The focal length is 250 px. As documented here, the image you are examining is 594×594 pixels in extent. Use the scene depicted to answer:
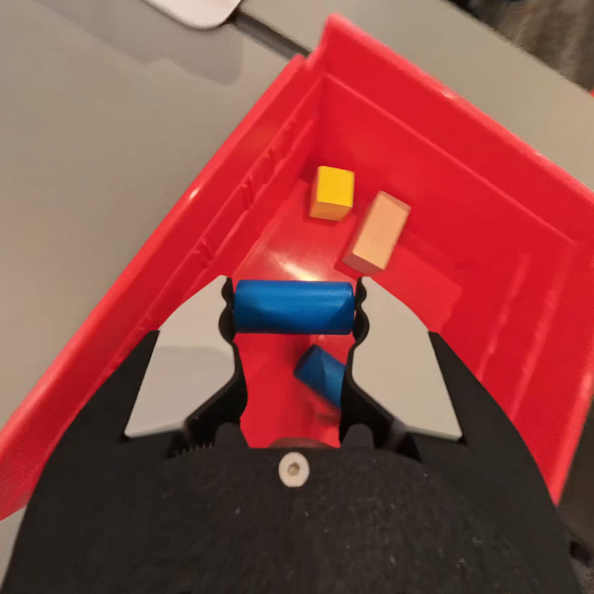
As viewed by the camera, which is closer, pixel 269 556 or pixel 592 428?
pixel 269 556

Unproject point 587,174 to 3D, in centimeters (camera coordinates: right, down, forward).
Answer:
(33.1, -14.0, 28.5)

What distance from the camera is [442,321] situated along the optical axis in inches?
9.06

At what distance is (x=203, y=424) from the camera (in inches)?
2.52

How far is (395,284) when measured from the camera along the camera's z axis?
0.752 feet

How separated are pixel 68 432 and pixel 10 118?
0.283m

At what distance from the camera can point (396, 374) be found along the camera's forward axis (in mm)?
73

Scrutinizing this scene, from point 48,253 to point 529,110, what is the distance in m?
0.498

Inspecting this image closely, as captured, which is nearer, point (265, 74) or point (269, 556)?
point (269, 556)

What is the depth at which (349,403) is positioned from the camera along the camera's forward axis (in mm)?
74

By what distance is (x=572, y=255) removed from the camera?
0.164m

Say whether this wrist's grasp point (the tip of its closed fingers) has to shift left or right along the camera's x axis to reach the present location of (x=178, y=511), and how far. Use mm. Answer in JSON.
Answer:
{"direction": "left", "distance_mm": 20}

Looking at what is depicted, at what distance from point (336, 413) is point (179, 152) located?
0.261 metres

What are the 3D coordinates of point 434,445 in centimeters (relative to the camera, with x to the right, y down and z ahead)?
(3.1, 3.4, 5.7)

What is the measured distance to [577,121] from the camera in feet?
0.962

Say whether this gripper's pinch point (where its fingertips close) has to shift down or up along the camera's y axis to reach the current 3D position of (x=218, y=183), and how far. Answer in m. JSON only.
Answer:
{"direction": "up", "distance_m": 0.045}

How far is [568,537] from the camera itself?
0.432m

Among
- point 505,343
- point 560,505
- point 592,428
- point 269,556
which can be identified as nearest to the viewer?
point 269,556

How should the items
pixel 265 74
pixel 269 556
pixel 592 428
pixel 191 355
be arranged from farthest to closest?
1. pixel 592 428
2. pixel 265 74
3. pixel 191 355
4. pixel 269 556

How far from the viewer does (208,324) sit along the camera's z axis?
92mm

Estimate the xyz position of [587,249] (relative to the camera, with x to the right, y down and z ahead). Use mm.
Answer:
(184, -30, 157)

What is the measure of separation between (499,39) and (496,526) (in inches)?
18.37

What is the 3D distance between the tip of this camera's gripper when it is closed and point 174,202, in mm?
142

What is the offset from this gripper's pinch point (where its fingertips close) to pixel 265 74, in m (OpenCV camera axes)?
(-0.030, -0.205, 0.097)

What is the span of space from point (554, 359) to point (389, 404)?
0.480ft

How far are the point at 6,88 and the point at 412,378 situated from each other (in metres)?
0.354

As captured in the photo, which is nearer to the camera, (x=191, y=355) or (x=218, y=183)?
(x=191, y=355)
